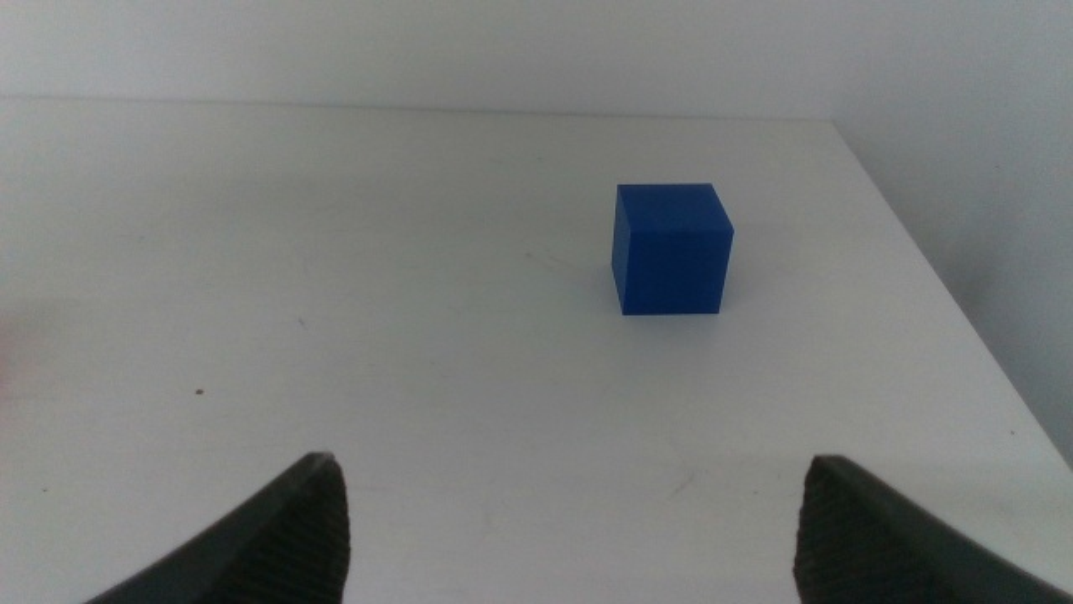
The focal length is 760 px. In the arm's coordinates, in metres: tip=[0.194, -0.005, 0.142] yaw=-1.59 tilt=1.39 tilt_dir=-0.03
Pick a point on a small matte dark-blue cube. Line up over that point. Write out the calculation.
Small matte dark-blue cube: at (673, 223)
Going straight down, the gripper lands: below the picture
Gap right in the picture ≈ 0.063 m
Gap up in the picture ≈ 0.257 m
Picture right, in the arm's axes = (cos(yaw), sin(yaw)) = (cos(-1.59), sin(-1.59)) = (-0.019, -1.000)
Picture up, in the arm's axes = (-sin(yaw), cos(yaw)) = (1.000, -0.019)
Move = gap right × picture right + gap up × picture up = 0.063 × (-0.019, -1.000) + 0.257 × (1.000, -0.019) = (0.256, -0.068) m
Goal = tip + move = (0.194, -0.005) + (0.256, -0.068) = (0.450, -0.073) m
Distance to move = √(0.256² + (-0.068)²) = 0.265 m
Lined up already (within 0.02 m)? 0.265 ≥ 0.02, so no
